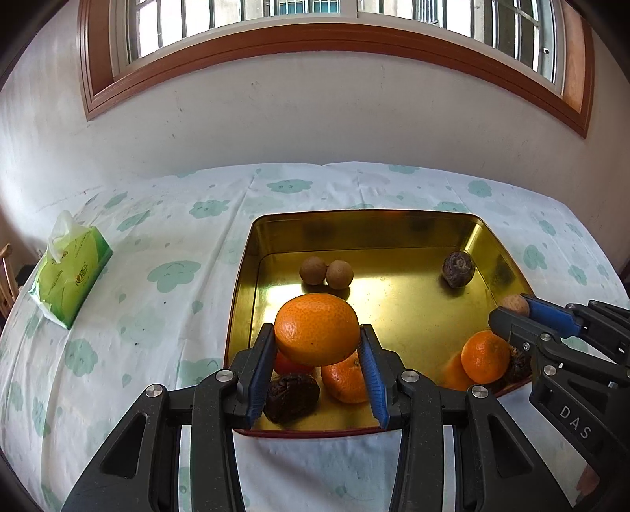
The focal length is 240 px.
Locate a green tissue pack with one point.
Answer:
[70, 271]

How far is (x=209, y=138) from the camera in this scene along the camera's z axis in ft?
1.585

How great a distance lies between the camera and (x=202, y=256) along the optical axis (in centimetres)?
25.0

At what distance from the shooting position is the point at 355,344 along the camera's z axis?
0.107 meters

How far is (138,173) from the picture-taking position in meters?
0.537

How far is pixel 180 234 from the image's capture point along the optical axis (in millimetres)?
280

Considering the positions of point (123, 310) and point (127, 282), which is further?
point (127, 282)

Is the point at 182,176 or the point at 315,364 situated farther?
the point at 182,176

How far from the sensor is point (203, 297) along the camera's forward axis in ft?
0.694

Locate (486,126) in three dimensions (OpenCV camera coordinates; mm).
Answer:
(409, -339, 406)

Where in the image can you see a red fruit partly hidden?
(289, 366)

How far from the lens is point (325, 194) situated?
0.334 metres

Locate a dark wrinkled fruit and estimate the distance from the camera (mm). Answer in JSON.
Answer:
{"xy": [457, 269], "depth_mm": 205}

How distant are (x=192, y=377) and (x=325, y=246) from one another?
0.572 feet

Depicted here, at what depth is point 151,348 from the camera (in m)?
0.171

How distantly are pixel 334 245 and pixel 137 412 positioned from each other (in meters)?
0.219

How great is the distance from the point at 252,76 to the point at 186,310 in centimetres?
48.2

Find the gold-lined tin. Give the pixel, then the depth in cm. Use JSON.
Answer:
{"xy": [366, 224], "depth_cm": 22.9}

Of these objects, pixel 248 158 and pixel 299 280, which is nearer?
pixel 299 280

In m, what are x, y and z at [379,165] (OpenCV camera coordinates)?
(0.110, -0.178, 0.391)

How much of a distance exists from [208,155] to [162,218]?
0.291 metres
